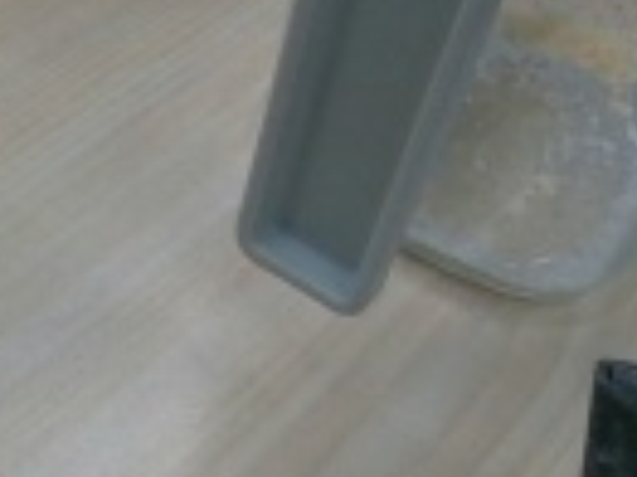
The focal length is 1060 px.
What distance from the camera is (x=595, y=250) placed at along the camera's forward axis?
0.18 metres

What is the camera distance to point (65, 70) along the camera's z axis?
0.689 ft

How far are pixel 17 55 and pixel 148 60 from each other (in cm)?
2.6

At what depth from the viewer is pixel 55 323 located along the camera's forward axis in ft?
0.55

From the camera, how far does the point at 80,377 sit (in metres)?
0.16

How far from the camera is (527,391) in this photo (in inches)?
7.00

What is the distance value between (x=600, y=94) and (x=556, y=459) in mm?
56

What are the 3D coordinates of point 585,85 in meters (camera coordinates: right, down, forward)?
(0.037, -0.021, 0.160)

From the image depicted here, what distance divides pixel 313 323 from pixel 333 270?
0.03 m

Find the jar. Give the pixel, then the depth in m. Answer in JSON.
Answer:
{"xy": [581, 85], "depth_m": 0.160}

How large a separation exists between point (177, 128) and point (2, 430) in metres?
0.08

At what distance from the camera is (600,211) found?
177 millimetres

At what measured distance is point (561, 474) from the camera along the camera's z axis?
0.17 meters

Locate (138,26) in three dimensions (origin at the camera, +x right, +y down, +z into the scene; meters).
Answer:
(-0.038, -0.044, 0.225)

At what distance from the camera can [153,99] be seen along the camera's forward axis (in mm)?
209
